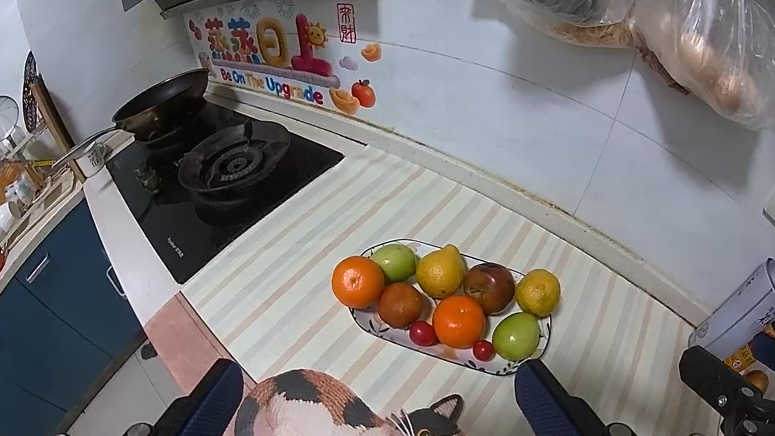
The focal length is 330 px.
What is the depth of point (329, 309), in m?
0.45
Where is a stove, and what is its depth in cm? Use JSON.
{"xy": [201, 179], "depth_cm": 60.1}
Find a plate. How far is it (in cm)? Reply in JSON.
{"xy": [367, 320], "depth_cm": 41.6}
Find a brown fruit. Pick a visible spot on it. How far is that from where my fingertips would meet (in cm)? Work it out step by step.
Where the fingertips would meet: at (376, 350), depth ≈ 13.1 cm
Brown fruit: at (400, 305), depth ≈ 38.2 cm
Forward = object depth - fingertip depth = 38.2 - 13.1 = 25.1 cm
Right of the fingertips ≈ 2.7 cm
Down from the fingertips ≈ 1.3 cm
Distance = √(forward² + right² + down²) = √(25.1² + 2.7² + 1.3²) = 25.3 cm
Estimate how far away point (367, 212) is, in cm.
55.5
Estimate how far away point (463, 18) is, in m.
0.36
